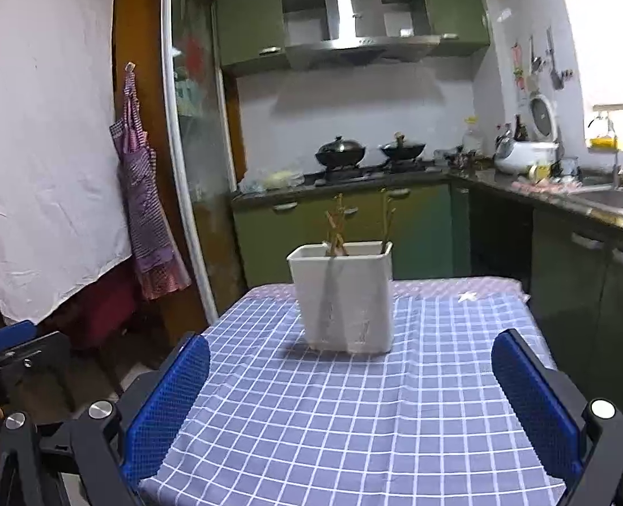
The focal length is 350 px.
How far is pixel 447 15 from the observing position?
1724 millimetres

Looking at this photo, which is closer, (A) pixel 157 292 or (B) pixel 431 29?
(A) pixel 157 292

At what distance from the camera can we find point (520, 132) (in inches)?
67.04

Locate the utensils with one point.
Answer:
(338, 223)

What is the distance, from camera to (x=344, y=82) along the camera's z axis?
7.407 ft

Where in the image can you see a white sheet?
(44, 138)

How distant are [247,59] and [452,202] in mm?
1518

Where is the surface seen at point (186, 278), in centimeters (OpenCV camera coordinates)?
(-58.2, 12.1, 154.5)

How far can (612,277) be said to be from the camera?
25.20 inches

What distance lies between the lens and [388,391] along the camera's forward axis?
1.378 ft

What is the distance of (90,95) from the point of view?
1133mm

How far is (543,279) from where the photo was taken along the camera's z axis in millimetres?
1013

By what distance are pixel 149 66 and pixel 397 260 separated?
1714mm

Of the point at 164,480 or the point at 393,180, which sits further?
the point at 393,180

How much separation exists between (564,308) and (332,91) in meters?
2.029

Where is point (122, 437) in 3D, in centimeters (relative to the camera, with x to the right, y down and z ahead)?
(-4.9, 4.6, 6.9)

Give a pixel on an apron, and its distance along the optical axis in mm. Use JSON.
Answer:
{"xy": [143, 206], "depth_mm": 1359}

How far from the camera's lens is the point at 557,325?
94.7cm

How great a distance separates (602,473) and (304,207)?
1958 millimetres

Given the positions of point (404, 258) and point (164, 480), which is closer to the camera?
point (164, 480)
